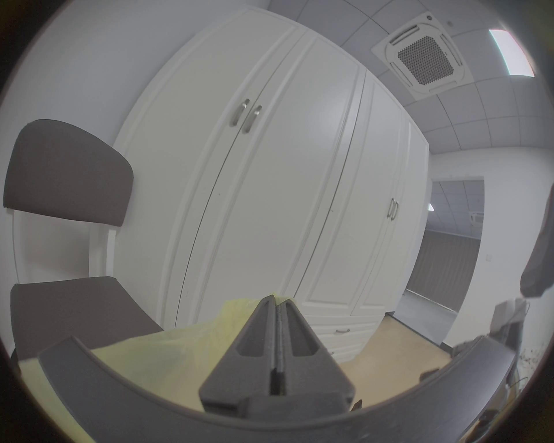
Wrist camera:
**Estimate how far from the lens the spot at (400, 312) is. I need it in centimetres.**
around 194.5 cm

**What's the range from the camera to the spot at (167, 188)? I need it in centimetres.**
around 37.1 cm

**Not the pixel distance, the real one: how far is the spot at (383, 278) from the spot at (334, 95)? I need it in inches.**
around 37.8 in

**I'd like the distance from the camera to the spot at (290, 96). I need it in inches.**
around 17.3 in

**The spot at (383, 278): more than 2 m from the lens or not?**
no

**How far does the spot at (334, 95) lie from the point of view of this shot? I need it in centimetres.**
around 48.8 cm

